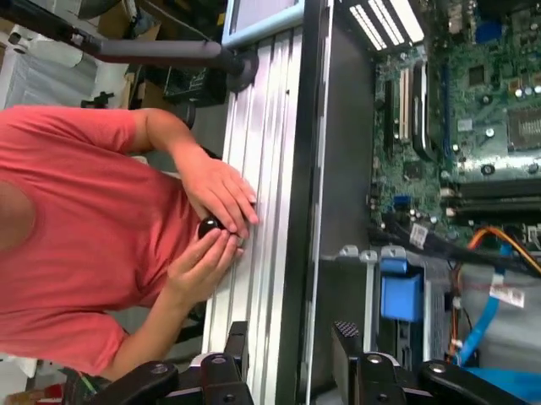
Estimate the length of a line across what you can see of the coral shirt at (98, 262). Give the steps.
Real size ≈ 54.0 cm
Edge pixels: (98, 110), (98, 373)
Size in the image = 373 − 110 = 263 px
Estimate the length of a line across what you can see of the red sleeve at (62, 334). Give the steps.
Real size ≈ 9.8 cm
Edge pixels: (56, 363), (68, 313)
Size in the image = √((68 − 56)² + (363 − 313)²) = 51 px
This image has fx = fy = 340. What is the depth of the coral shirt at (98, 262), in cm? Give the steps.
Depth = focal length × real size ÷ size in the image = 340 × 54.0 ÷ 263 = 69.8 cm
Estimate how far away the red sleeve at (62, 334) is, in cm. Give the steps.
Depth = focal length × real size ÷ size in the image = 340 × 9.8 ÷ 51 = 65.3 cm
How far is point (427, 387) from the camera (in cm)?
10.9
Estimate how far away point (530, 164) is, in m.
0.310
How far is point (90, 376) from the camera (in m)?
0.993
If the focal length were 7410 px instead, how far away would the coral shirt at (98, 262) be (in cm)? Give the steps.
Depth = focal length × real size ÷ size in the image = 7410 × 54.0 ÷ 263 = 1521.4 cm
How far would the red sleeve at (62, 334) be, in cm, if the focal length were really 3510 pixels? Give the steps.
Depth = focal length × real size ÷ size in the image = 3510 × 9.8 ÷ 51 = 674.5 cm
